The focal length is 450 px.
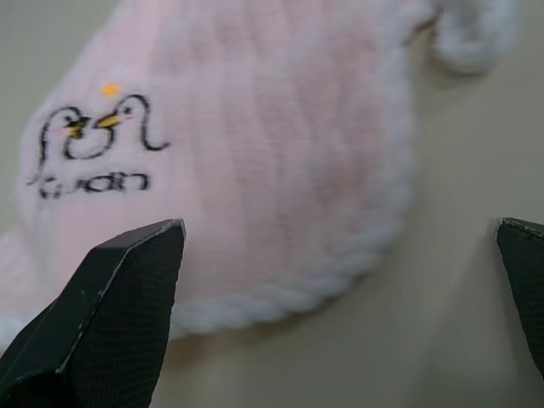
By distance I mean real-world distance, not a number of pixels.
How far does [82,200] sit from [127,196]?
1.6 cm

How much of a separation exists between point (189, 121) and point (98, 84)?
50mm

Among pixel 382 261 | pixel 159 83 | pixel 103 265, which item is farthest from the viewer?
pixel 159 83

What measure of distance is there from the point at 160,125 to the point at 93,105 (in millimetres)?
33

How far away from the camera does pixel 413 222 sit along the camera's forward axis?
10.3cm

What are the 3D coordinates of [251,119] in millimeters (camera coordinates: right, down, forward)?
(-6, -23, 125)

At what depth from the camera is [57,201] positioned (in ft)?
0.469

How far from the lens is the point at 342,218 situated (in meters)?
0.109

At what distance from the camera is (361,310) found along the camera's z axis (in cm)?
10.3

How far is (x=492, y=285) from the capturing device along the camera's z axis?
9.4 centimetres

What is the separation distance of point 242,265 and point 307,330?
2.2 cm

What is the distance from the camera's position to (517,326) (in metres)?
0.089

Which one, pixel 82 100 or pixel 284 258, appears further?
pixel 82 100

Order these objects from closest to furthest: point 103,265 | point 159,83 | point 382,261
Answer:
point 103,265, point 382,261, point 159,83

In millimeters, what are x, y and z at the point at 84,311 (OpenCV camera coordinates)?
(-26, 15, 63)

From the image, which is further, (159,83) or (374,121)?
(159,83)

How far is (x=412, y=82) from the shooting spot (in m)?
0.113

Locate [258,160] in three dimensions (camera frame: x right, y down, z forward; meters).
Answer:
(-0.004, -0.011, 0.120)

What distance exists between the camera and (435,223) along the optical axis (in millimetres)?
102

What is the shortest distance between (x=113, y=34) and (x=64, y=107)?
0.140ft

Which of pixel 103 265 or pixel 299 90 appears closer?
pixel 103 265

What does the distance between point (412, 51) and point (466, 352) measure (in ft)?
0.250

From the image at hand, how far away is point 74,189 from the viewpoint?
14.2cm
